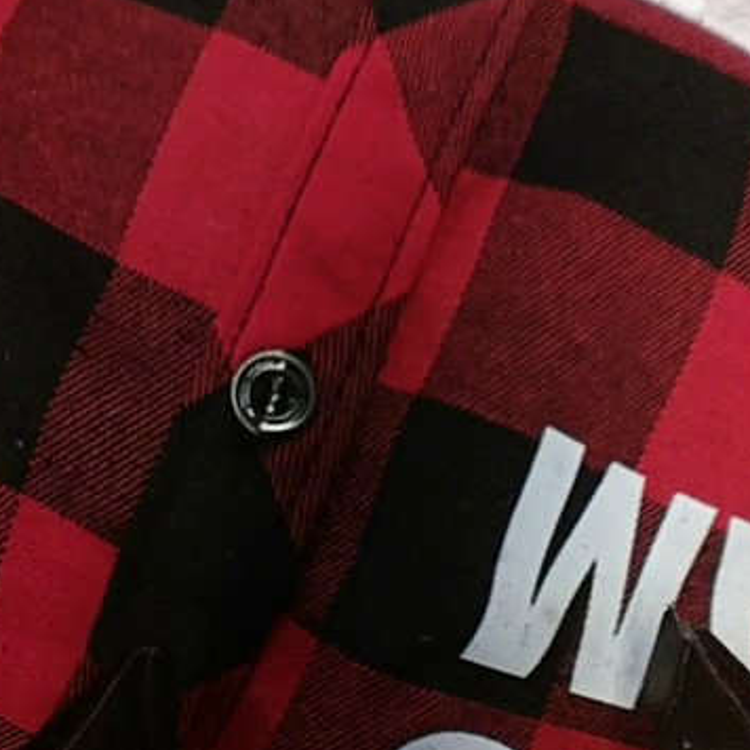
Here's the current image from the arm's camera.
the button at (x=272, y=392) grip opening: 1.2 centimetres
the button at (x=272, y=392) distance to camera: 10.2 centimetres
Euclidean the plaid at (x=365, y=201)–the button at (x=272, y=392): 3.1 centimetres
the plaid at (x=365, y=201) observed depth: 10.8 centimetres
